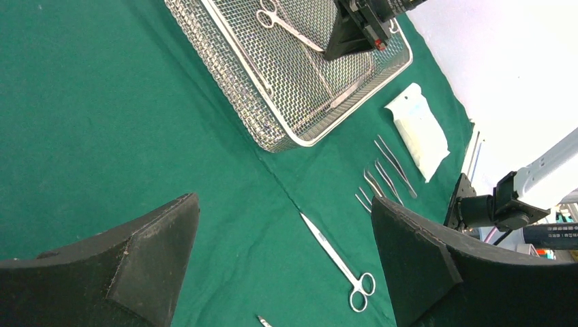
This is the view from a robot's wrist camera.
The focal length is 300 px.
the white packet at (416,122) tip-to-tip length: 0.153 m
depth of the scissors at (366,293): 0.401 m
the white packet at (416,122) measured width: 0.071 m
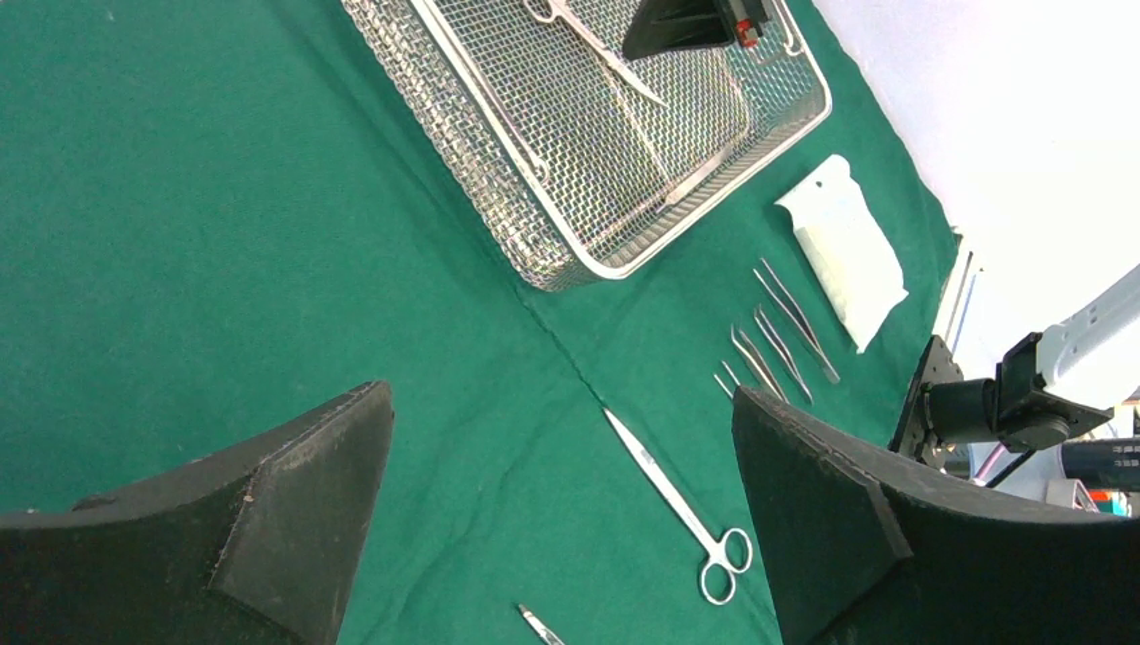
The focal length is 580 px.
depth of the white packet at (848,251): 0.529 m
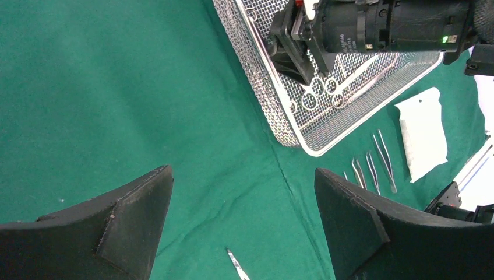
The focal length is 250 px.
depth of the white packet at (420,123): 0.476 m
